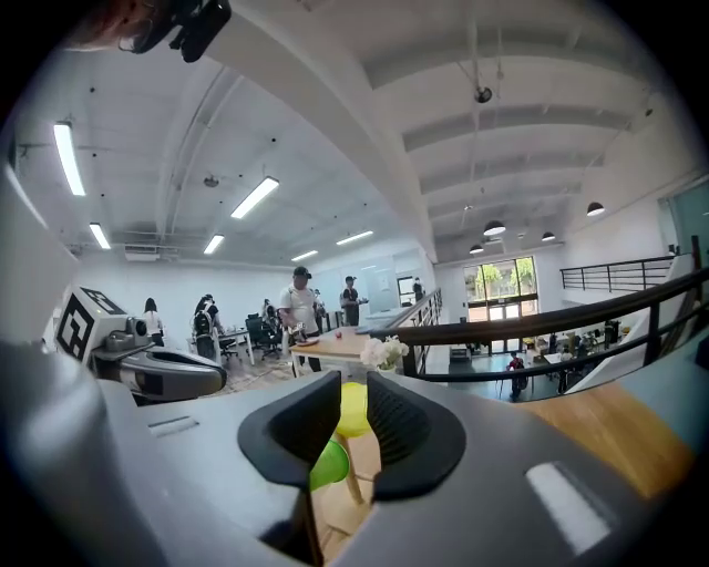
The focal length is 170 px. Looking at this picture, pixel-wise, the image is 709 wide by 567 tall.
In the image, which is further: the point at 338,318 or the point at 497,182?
the point at 338,318

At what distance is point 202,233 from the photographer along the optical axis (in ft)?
12.26

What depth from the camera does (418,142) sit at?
2.30 meters

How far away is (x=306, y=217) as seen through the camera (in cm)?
458.8

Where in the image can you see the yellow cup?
[352,409]

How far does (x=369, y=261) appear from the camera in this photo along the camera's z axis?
18.414 feet

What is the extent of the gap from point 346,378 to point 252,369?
2062 mm

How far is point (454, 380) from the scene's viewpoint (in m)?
0.62

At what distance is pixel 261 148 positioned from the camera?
199.3 centimetres

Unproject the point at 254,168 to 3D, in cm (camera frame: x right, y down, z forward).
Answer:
(-179.4, -212.2, 235.0)

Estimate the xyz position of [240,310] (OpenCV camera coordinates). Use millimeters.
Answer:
(-3678, 735, 4782)

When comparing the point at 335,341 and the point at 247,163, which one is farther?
the point at 247,163

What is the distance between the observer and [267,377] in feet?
8.36

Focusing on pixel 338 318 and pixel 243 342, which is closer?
pixel 243 342

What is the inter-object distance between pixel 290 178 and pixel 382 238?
134.87 inches

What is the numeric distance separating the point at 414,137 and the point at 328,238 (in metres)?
4.39

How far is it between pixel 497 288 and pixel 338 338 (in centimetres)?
645.8

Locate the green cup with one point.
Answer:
(327, 464)

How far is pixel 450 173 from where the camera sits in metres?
3.17
